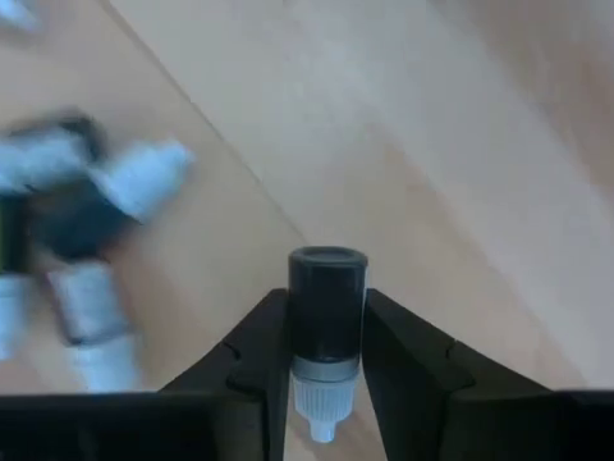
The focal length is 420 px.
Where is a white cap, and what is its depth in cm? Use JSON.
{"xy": [138, 181], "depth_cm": 11.9}
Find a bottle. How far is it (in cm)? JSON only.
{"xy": [326, 268], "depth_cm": 9.3}
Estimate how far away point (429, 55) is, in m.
0.14
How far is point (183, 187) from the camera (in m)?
0.14
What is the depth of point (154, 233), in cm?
13.5
